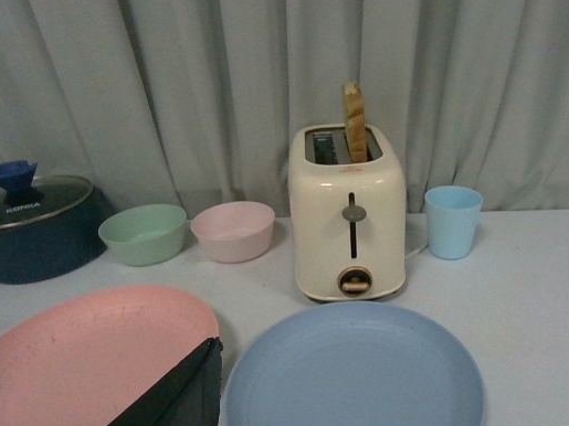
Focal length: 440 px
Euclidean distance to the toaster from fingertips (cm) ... 35.9
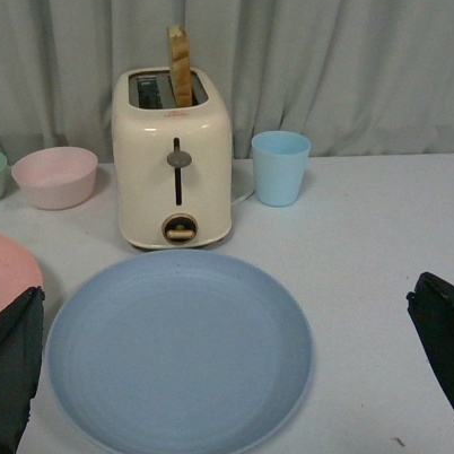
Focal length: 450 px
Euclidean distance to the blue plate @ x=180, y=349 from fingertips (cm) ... 31.9
